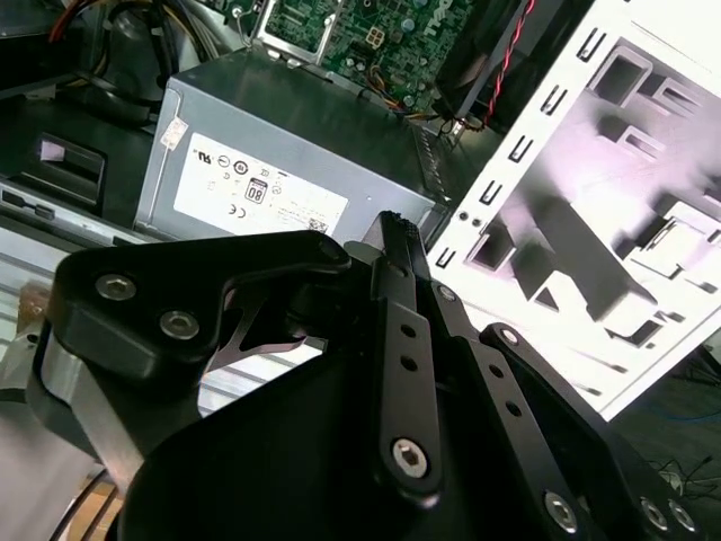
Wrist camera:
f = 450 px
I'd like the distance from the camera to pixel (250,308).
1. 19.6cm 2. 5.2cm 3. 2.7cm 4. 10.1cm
4
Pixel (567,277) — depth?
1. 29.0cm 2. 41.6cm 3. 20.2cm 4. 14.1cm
2
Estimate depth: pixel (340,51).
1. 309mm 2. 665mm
1
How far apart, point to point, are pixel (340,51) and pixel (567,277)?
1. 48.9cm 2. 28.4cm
2
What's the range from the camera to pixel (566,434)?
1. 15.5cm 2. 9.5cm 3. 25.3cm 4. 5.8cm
2
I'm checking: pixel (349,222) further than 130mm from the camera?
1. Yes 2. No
1
